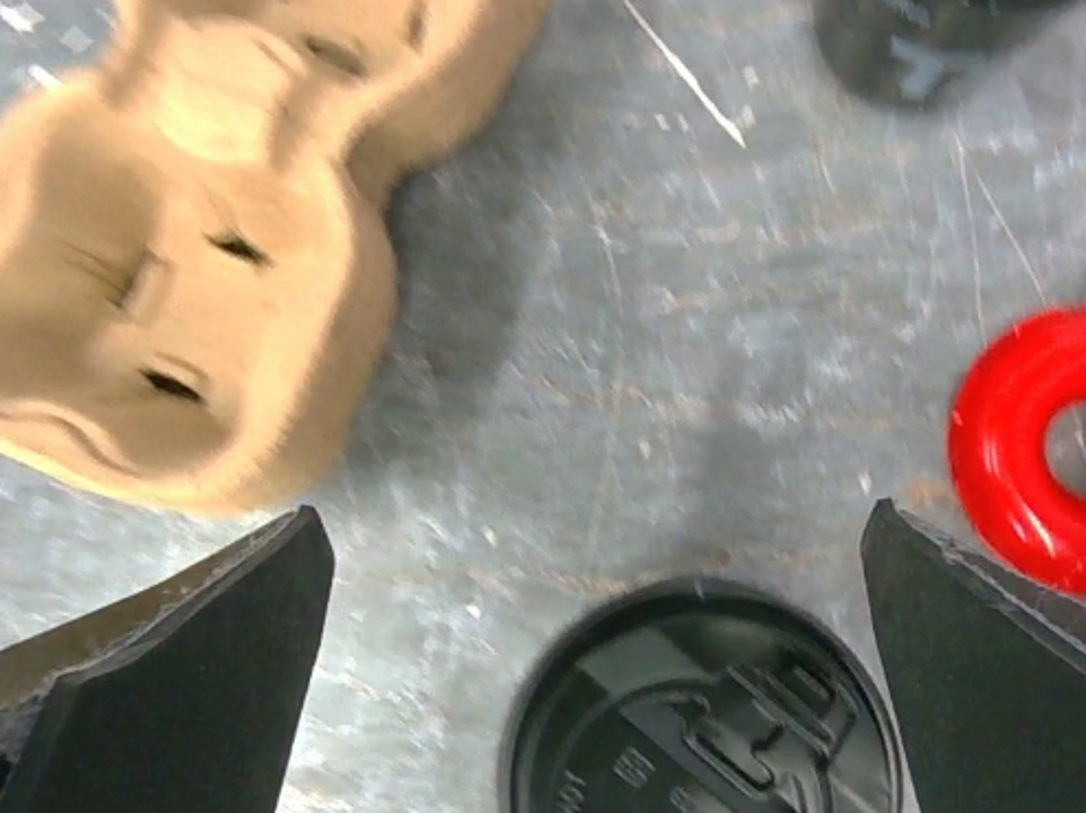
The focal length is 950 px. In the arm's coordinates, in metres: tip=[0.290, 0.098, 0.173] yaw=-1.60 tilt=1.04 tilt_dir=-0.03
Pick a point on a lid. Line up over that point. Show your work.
Lid: pixel (704, 765)
Spot straight below the gripper: (602, 549)
Offset right in the picture ≈ 0.022 m
Offset up in the picture ≈ -0.047 m
Picture right, in the arm's axes = (cos(yaw), sin(yaw)) = (cos(-1.60), sin(-1.60)) = (-0.029, -1.000)
Picture up, in the arm's axes = (-sin(yaw), cos(yaw)) = (1.000, -0.029)
Move = offset right × picture right + offset up × picture up = 0.022 × (-0.029, -1.000) + (-0.047) × (1.000, -0.029) = (-0.048, -0.021) m
New position = tip + move = (0.290, 0.098) + (-0.048, -0.021) = (0.242, 0.077) m
Distance to move = √((-0.048)² + (-0.021)²) = 0.052 m
Lined up before the move (within 0.02 m)? 0.052 ≥ 0.02, so no
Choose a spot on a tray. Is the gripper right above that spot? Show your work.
Tray: pixel (227, 201)
Spot straight below the gripper: (602, 549)
Offset right in the picture ≈ -0.104 m
Offset up in the picture ≈ 0.095 m
Picture right, in the arm's axes = (cos(yaw), sin(yaw)) = (cos(-1.60), sin(-1.60)) = (-0.029, -1.000)
Picture up, in the arm's axes = (-sin(yaw), cos(yaw)) = (1.000, -0.029)
Move = offset right × picture right + offset up × picture up = -0.104 × (-0.029, -1.000) + 0.095 × (1.000, -0.029) = (0.098, 0.101) m
New position = tip + move = (0.290, 0.098) + (0.098, 0.101) = (0.388, 0.199) m
Distance to move = √(0.098² + 0.101²) = 0.141 m
Lined up (within 0.02 m)? 0.141 ≥ 0.02, so no
